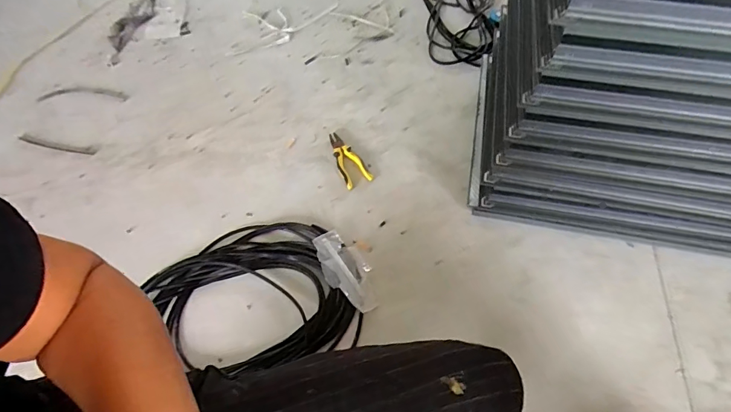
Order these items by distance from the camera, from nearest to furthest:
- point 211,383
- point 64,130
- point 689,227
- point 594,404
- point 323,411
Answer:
point 323,411, point 211,383, point 594,404, point 689,227, point 64,130

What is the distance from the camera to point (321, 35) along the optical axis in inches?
54.92

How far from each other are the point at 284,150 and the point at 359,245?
341 mm

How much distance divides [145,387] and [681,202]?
3.281ft

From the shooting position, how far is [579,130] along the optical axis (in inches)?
30.09

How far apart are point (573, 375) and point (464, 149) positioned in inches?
22.95

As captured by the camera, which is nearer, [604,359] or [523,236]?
[604,359]

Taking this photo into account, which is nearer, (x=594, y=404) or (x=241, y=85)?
(x=594, y=404)

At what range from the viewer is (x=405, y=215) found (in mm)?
1066

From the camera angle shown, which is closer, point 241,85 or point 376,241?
point 376,241

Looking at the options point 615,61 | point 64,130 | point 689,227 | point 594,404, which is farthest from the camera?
point 64,130

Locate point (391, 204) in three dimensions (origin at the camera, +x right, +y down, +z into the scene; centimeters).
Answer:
(6.5, -0.4, 107.8)

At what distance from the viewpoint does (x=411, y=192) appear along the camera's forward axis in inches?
43.15

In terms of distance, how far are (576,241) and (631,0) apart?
59.8 cm

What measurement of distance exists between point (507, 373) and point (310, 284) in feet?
2.059

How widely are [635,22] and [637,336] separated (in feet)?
2.084

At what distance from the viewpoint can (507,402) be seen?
378 mm

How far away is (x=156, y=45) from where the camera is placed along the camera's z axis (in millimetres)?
1338

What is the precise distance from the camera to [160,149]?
1.105m

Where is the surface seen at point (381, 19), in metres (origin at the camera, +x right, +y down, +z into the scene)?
(0.054, -0.633, 1.459)

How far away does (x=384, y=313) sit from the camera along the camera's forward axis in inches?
36.49

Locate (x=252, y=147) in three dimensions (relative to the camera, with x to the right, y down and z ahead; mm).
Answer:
(-306, -158, 1165)

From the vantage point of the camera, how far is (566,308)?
3.025ft
